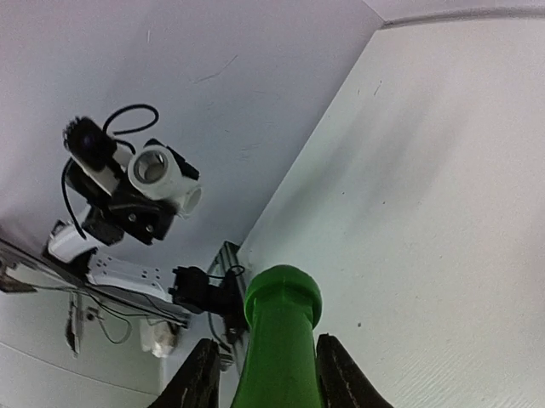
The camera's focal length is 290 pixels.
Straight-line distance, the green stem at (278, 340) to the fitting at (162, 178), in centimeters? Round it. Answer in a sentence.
From the green stem at (278, 340) to the fitting at (162, 178) it is 17 centimeters.
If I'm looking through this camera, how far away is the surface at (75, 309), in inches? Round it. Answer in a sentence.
The camera sees the surface at (75, 309) at a depth of 26 inches.
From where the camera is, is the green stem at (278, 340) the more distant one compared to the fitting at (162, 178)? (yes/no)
no
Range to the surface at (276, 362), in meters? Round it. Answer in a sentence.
Seen from the camera, the surface at (276, 362) lies at a depth of 0.06 meters.
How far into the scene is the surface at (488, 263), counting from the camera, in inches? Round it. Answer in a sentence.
Seen from the camera, the surface at (488, 263) lies at a depth of 9 inches.
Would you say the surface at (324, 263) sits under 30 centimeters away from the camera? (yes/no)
no
